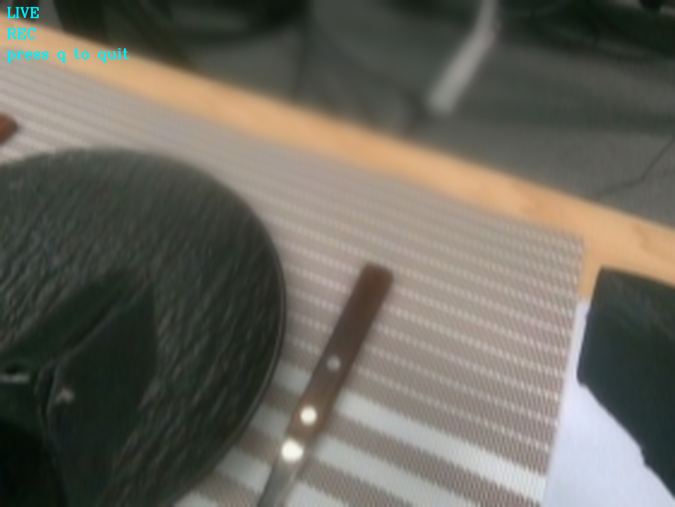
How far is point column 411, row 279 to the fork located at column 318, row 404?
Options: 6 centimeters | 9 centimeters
9 centimeters
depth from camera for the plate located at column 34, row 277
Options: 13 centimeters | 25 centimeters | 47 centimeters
25 centimeters
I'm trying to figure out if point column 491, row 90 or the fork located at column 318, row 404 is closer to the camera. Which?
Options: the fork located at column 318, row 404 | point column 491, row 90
the fork located at column 318, row 404
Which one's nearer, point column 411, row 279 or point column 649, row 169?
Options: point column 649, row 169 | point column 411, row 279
point column 411, row 279
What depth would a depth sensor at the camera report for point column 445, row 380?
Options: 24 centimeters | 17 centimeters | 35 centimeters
24 centimeters
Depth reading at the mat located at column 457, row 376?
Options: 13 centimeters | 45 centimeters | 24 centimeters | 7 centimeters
24 centimeters
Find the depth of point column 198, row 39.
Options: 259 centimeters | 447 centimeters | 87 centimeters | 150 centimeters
150 centimeters
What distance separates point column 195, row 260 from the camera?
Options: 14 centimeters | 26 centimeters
26 centimeters
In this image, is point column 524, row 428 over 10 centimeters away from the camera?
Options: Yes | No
Yes
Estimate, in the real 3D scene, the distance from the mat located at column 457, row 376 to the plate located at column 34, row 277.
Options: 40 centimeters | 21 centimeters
21 centimeters
